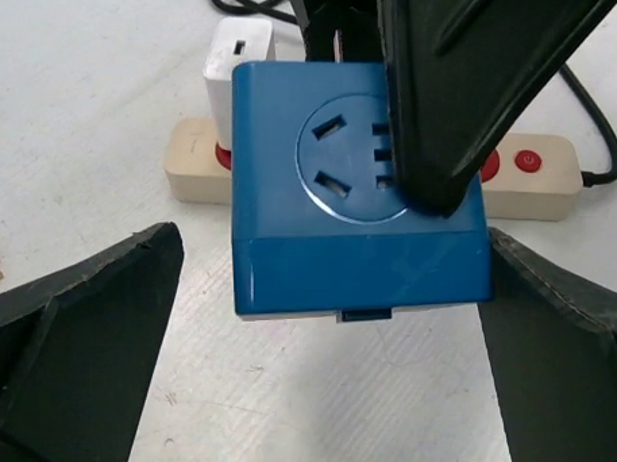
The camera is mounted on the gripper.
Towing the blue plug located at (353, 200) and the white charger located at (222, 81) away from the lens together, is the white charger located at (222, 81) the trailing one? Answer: No.
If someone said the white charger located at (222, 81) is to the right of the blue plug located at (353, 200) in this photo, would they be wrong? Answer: Yes.
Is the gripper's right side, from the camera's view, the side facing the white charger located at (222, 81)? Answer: No.
